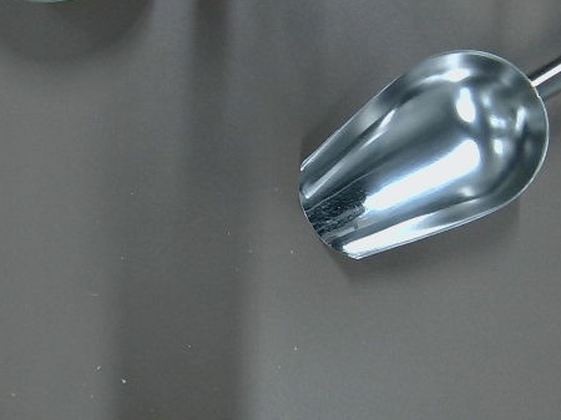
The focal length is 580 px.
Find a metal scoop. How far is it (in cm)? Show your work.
Position in the image: (430, 160)
Edges: (441, 55), (504, 206)
Apparent size = √((504 − 441)² + (206 − 55)²) = 164 px
Physical size ≈ 9.7 cm
Depth = focal length × physical size ÷ apparent size = 580 × 9.7 ÷ 164 = 34.3 cm
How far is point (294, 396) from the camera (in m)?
0.379
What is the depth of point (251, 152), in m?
0.388
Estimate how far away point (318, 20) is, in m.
0.386
